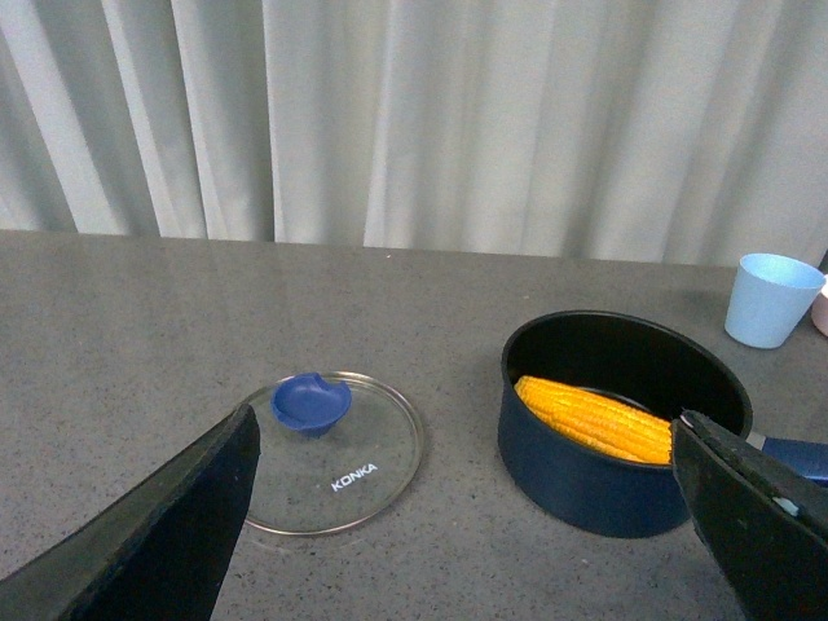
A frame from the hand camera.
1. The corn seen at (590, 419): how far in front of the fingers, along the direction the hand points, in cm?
20.2 cm.
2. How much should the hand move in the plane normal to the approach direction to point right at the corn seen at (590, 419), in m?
Right 0.118 m and down 0.175 m.
